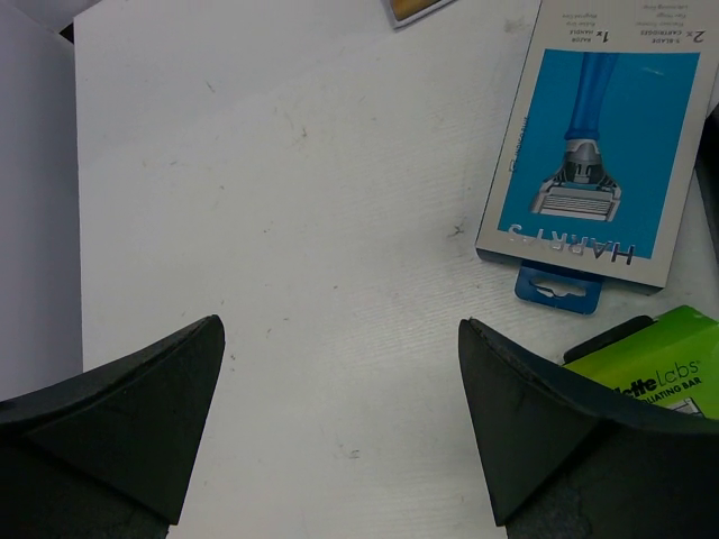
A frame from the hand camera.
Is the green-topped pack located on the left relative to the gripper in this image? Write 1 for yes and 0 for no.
0
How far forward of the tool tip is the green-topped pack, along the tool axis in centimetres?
2.9 cm
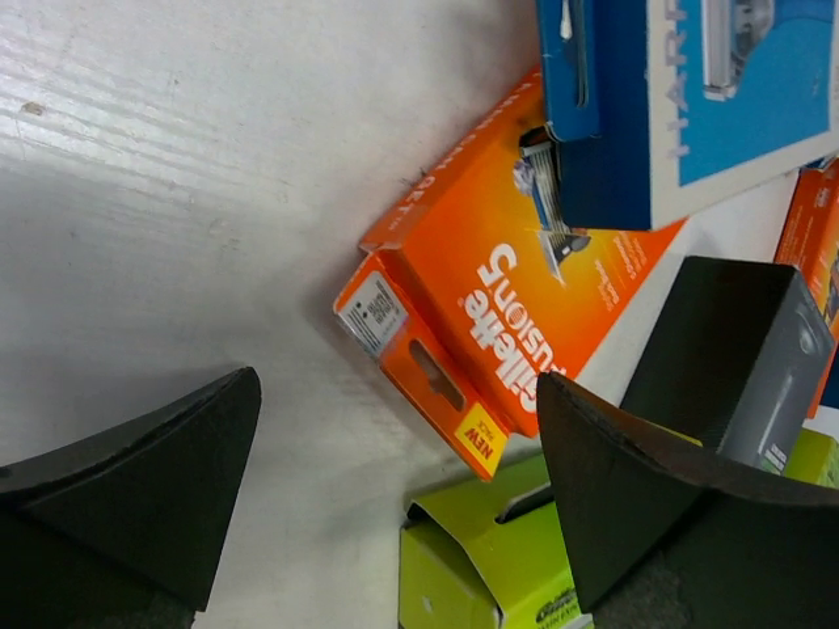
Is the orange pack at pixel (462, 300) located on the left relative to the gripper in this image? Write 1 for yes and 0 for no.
0
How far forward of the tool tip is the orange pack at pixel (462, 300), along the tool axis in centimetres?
2.8 cm
